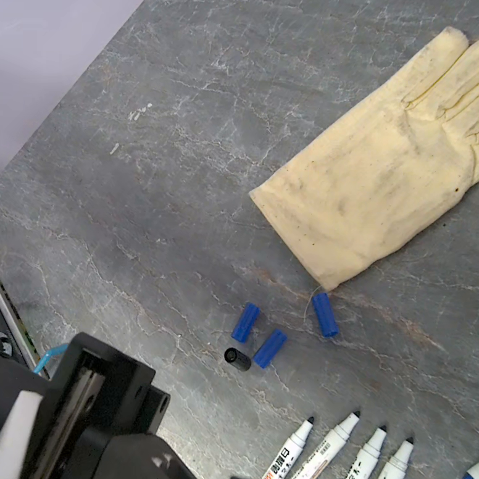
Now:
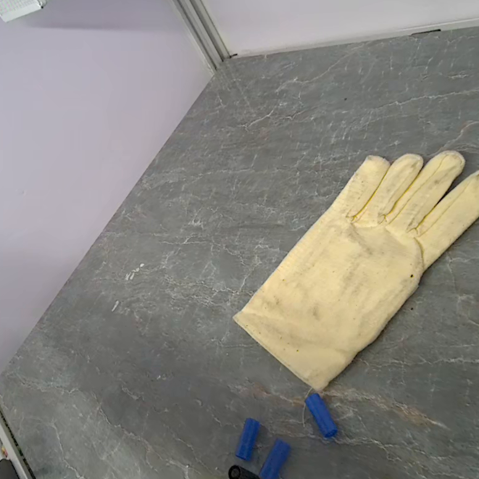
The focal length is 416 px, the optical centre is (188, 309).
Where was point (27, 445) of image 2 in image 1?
[10, 282]
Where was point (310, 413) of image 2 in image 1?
[314, 311]
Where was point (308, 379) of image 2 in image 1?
[320, 277]
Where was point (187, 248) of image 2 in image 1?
[207, 96]
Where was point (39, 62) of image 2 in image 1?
out of view
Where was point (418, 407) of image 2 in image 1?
[423, 326]
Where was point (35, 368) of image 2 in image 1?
[18, 201]
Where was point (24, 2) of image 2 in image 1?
out of view
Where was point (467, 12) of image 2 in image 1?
out of view
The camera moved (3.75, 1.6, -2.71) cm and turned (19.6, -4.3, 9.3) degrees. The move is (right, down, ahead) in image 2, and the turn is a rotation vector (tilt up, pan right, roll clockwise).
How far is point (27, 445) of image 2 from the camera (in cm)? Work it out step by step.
In image 1: (10, 282)
Lens distortion: small, but non-square pixels can throw off triangulation
Depth by eye ≈ 57.4 cm
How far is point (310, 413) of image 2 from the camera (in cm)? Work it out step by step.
In image 1: (314, 311)
Lens distortion: small, but non-square pixels can throw off triangulation
Depth by eye ≈ 35.8 cm
